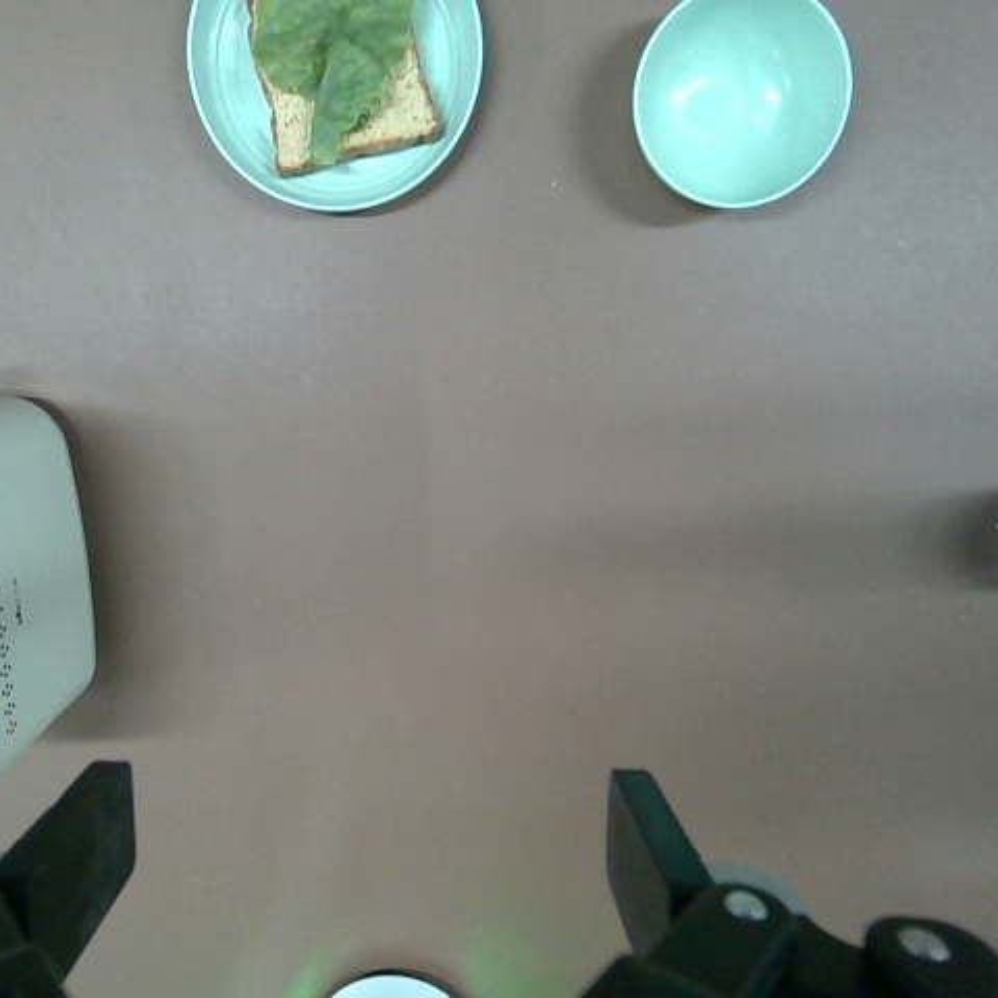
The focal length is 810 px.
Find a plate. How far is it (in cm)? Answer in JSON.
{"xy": [229, 94], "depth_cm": 55.3}
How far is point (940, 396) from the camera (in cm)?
58.8
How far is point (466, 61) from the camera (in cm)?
53.9
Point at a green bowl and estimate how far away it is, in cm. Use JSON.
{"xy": [741, 88], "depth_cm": 53.8}
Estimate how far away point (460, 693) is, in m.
0.655
